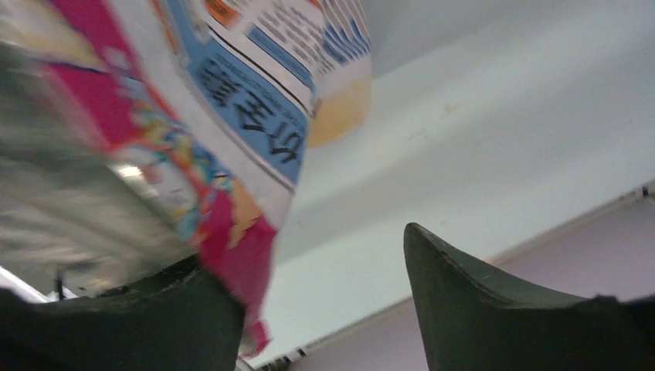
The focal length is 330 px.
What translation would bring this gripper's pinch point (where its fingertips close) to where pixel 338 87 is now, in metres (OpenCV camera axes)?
(0.006, -0.083, 0.072)

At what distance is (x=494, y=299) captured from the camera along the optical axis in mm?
65

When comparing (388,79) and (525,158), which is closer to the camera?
(388,79)

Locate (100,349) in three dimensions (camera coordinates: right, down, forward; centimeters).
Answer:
(-3.7, 2.6, 5.3)

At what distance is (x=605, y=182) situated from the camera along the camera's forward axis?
0.473 m

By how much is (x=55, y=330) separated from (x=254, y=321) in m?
0.085

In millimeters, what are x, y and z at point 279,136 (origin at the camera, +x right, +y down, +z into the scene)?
(-20, -20, 133)

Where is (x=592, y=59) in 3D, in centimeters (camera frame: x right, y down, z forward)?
(30.6, -14.8, 38.5)

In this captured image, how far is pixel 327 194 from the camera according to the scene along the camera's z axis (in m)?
0.421

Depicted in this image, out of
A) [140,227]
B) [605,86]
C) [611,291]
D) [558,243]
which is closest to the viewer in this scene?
[140,227]

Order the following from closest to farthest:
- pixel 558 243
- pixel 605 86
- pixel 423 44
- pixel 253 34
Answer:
pixel 253 34 < pixel 423 44 < pixel 605 86 < pixel 558 243

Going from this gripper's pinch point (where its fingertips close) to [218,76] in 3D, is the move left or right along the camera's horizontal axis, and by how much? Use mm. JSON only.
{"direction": "left", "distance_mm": 39}

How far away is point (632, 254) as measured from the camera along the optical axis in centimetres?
48.8

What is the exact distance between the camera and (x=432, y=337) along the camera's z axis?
10.4 cm

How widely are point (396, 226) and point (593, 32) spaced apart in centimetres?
31.9

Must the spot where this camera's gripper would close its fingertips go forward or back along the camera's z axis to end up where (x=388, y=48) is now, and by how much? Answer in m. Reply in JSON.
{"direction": "forward", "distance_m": 0.200}

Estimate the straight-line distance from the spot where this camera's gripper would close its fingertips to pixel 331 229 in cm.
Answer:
30.1

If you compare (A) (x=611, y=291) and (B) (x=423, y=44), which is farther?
(A) (x=611, y=291)

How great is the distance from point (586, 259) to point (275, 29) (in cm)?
59.0

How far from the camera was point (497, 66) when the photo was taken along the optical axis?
14.70 inches

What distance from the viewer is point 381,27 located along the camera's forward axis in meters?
0.340

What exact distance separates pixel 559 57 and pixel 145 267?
45.8cm

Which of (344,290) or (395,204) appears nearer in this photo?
(395,204)

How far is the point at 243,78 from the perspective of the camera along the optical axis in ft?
0.411

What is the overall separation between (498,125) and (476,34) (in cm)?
11.4

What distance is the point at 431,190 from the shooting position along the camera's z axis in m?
0.439
